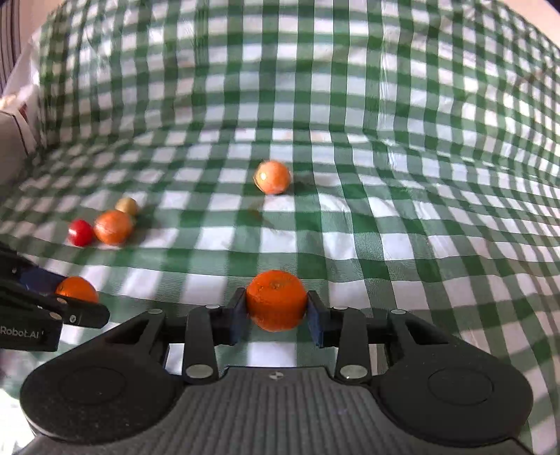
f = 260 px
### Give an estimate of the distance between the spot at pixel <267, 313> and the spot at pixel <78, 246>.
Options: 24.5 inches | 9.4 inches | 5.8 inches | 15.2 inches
9.4 inches

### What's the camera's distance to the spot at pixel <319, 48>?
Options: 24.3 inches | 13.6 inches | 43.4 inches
13.6 inches

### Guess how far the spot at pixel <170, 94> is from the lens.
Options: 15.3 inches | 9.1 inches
15.3 inches

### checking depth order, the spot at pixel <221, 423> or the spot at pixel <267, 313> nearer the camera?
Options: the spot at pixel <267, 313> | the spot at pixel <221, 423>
the spot at pixel <221, 423>

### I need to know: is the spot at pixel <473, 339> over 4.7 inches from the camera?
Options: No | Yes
Yes

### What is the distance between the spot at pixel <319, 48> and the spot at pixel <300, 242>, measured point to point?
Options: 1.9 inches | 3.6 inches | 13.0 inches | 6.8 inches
13.0 inches

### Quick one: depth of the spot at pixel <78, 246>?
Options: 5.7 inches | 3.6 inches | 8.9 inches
8.9 inches

